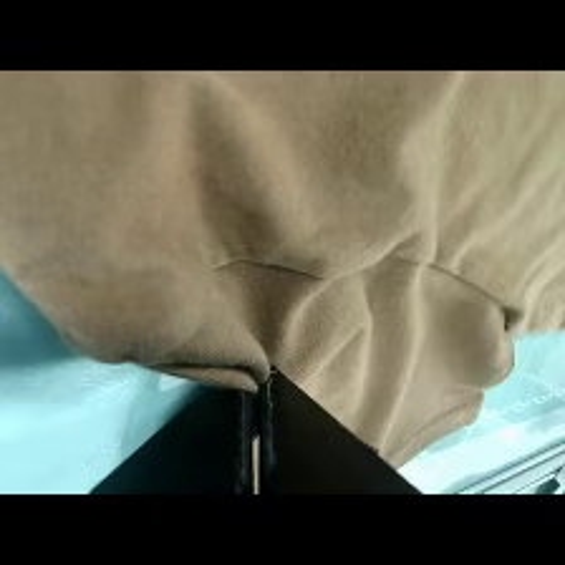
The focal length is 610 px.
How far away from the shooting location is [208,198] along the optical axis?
5.23 inches

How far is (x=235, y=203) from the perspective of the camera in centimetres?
13.6
